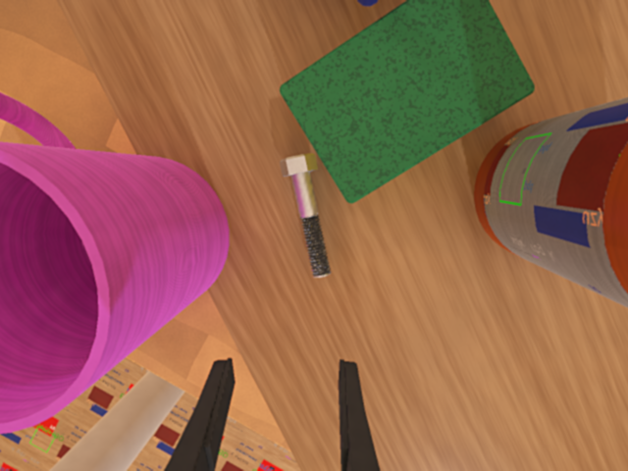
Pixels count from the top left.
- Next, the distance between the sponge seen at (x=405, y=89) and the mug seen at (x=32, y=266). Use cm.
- Roughly 17.9 cm
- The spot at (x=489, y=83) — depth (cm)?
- Roughly 16.2 cm
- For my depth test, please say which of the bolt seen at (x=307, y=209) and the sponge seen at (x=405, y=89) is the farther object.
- The bolt
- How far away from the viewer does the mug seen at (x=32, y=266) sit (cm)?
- Roughly 18.2 cm
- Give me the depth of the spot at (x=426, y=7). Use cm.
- Roughly 15.9 cm
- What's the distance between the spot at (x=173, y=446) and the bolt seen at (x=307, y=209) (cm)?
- Roughly 139.0 cm
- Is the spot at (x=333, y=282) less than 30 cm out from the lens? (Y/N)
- Y
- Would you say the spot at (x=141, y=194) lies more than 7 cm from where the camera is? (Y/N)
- Y
